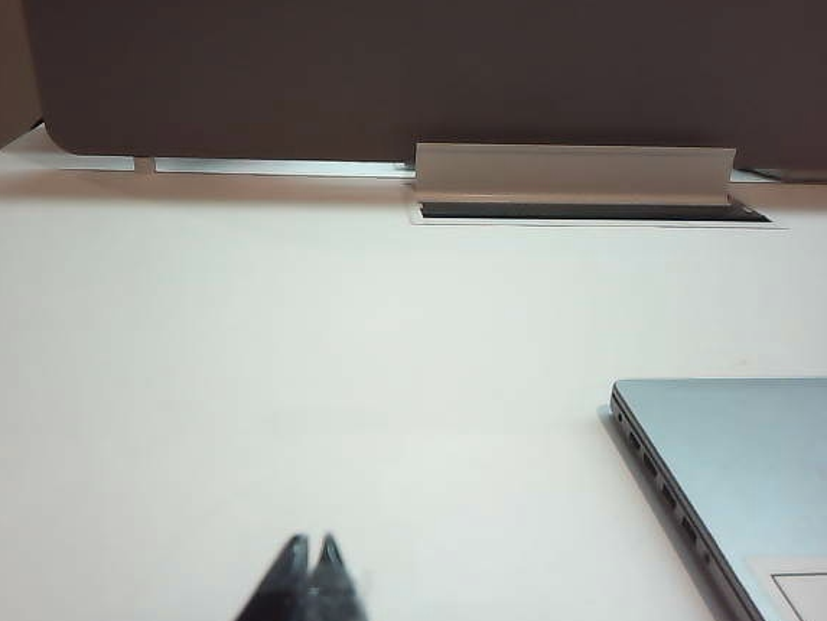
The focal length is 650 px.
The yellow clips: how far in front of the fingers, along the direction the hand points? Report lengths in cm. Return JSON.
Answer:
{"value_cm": null}
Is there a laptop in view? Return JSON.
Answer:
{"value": true}
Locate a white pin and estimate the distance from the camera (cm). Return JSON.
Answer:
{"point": null, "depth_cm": null}
